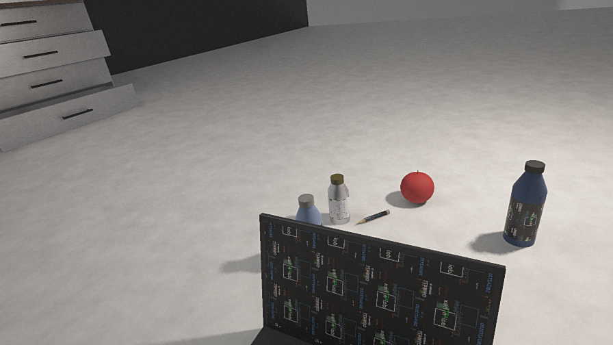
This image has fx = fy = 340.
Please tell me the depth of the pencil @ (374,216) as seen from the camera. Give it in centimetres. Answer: 79 centimetres.
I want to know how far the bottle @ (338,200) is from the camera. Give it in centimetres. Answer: 76 centimetres.
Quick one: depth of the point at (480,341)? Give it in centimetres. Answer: 39 centimetres.
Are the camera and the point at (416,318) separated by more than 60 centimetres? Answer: No.
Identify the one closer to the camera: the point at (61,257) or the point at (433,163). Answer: The point at (61,257).
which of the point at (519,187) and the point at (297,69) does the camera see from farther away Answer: The point at (297,69).
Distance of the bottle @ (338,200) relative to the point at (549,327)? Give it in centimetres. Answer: 42 centimetres.
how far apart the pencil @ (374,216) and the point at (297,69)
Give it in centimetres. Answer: 193 centimetres.
